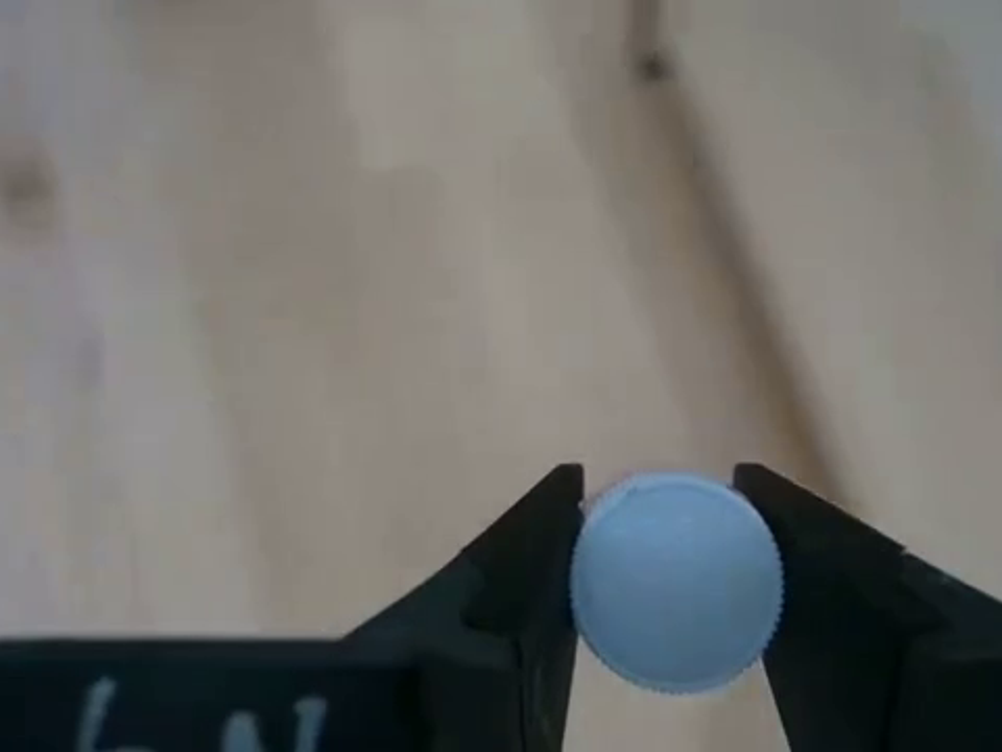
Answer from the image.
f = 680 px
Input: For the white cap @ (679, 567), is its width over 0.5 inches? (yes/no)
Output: Yes.
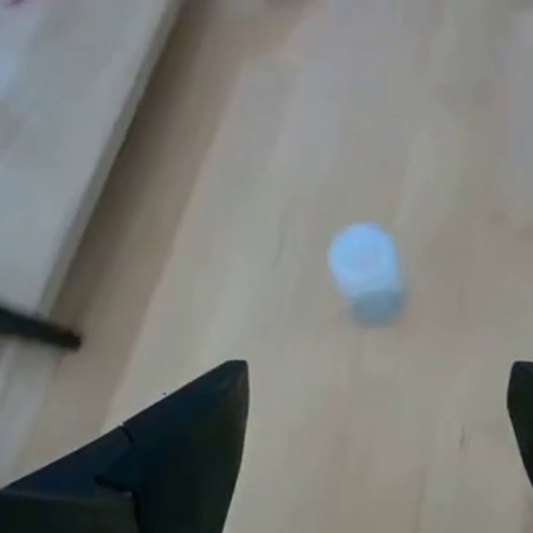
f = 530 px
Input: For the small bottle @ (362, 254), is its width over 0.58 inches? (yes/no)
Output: Yes.
